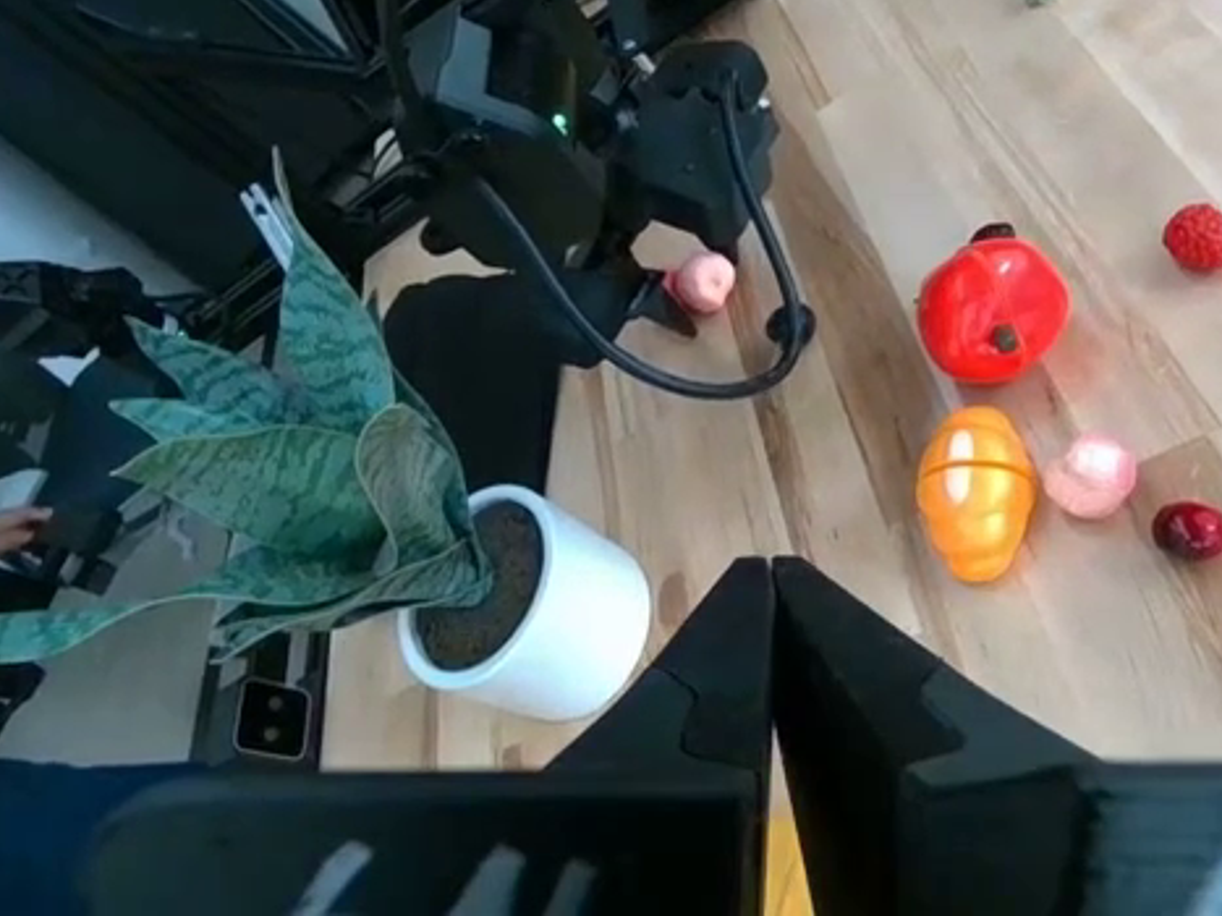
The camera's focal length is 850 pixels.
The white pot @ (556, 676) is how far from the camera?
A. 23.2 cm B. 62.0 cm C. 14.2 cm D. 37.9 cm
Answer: D
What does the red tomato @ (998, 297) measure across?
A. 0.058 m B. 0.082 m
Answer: A
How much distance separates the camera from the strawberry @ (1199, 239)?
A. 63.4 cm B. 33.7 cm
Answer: B
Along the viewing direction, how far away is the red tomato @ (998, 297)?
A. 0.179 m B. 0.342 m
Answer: B
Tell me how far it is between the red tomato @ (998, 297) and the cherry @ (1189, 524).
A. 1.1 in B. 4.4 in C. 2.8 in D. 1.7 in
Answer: B
